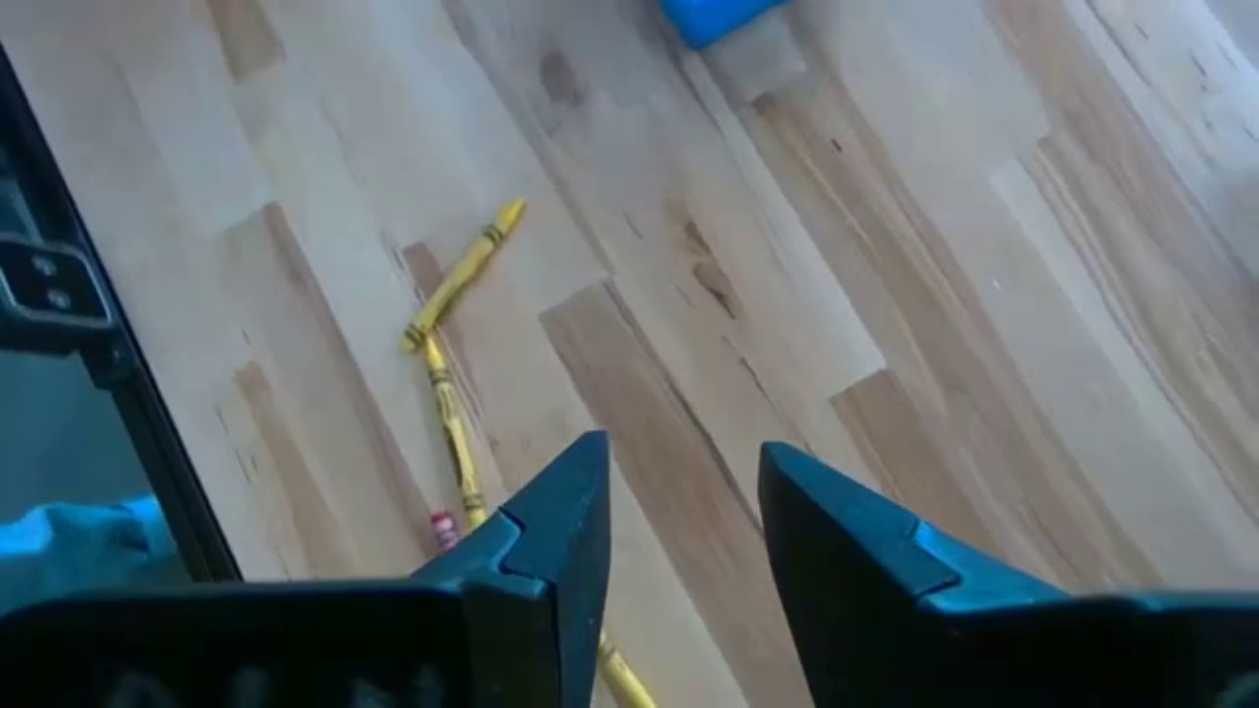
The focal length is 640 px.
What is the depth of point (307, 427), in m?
0.31
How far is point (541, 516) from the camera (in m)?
0.07
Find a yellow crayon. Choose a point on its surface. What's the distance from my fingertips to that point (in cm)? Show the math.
Where the fingertips would meet: pixel (701, 462), depth ≈ 10.9 cm
Yellow crayon: pixel (496, 233), depth ≈ 31.0 cm
Ahead = object depth − fingertip depth = 31.0 − 10.9 = 20.1 cm
Right of the fingertips ≈ -8.0 cm
Down from the fingertips ≈ -7.7 cm
Distance = √(ahead² + right² + down²) = √(20.1² + (-8.0)² + (-7.7)²) = 23.0 cm
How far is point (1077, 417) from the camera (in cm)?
29.0
